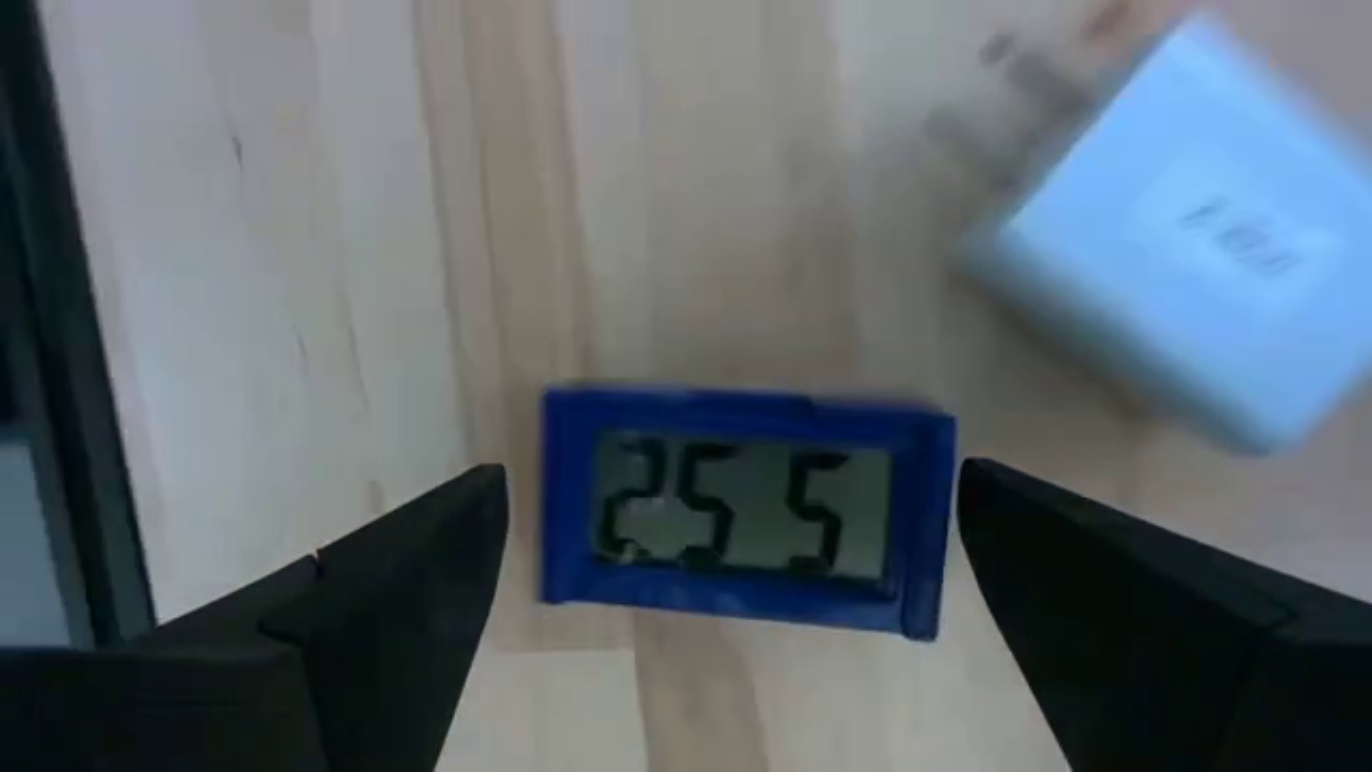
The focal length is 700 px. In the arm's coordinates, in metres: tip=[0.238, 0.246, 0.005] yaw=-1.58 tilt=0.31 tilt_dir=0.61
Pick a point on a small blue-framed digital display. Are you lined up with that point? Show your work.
Small blue-framed digital display: pixel (742, 511)
Spot straight below the gripper: (749, 497)
Error right in the picture ≈ -0.001 m
Error up in the picture ≈ -0.002 m
Picture right, in the arm's axes = (cos(yaw), sin(yaw)) = (cos(-1.58), sin(-1.58)) = (-0.009, -1.000)
Picture up, in the arm's axes = (-sin(yaw), cos(yaw)) = (1.000, -0.009)
Move = error right × picture right + error up × picture up = -0.001 × (-0.009, -1.000) + (-0.002) × (1.000, -0.009) = (-0.002, 0.001) m
Goal = tip + move = (0.238, 0.246) + (-0.002, 0.001) = (0.236, 0.247) m
Length of the move = √((-0.002)² + 0.001²) = 0.002 m
Lined up (within 0.02 m)? 0.002 < 0.02, so yes
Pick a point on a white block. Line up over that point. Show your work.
White block: pixel (1169, 236)
Spot straight below the gripper: (749, 497)
Error right in the picture ≈ 0.054 m
Error up in the picture ≈ 0.038 m
Picture right, in the arm's axes = (cos(yaw), sin(yaw)) = (cos(-1.58), sin(-1.58)) = (-0.009, -1.000)
Picture up, in the arm's axes = (-sin(yaw), cos(yaw)) = (1.000, -0.009)
Move = error right × picture right + error up × picture up = 0.054 × (-0.009, -1.000) + 0.038 × (1.000, -0.009) = (0.038, -0.054) m
Goal = tip + move = (0.238, 0.246) + (0.038, -0.054) = (0.276, 0.192) m
Length of the move = √(0.038² + (-0.054)²) = 0.066 m
Lined up already (within 0.02 m)? 0.066 ≥ 0.02, so no
